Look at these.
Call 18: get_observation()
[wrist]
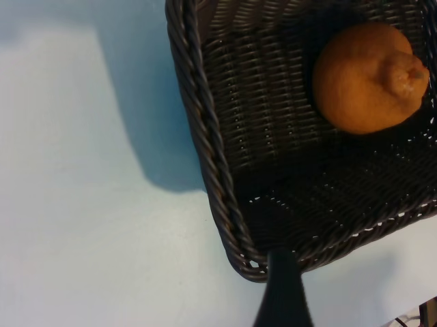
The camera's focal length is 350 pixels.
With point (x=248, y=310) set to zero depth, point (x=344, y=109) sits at -78 mm.
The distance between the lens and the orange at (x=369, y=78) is 274 mm.
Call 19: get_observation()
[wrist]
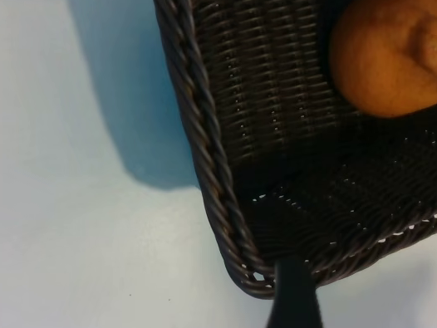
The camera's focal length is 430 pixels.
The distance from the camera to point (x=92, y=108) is 283 mm.
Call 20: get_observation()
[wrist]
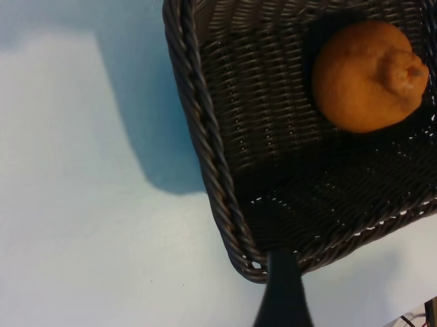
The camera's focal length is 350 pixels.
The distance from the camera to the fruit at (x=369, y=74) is 278 mm.
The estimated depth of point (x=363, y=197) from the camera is 294 mm.
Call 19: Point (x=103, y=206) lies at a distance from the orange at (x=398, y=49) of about 223 mm.
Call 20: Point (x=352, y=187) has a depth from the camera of 308 mm.
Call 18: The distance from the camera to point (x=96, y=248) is 299 mm.
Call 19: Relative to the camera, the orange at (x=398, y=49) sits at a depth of 272 mm.
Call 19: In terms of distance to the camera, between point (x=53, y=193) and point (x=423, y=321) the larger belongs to point (x=423, y=321).
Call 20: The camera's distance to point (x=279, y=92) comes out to 312 mm.
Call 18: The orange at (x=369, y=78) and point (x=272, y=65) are 78 mm apart.
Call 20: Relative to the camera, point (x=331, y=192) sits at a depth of 306 mm.
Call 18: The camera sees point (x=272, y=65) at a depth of 304 mm.
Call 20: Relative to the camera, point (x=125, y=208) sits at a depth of 301 mm.
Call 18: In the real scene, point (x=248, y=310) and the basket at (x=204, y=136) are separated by 241 mm, point to point.
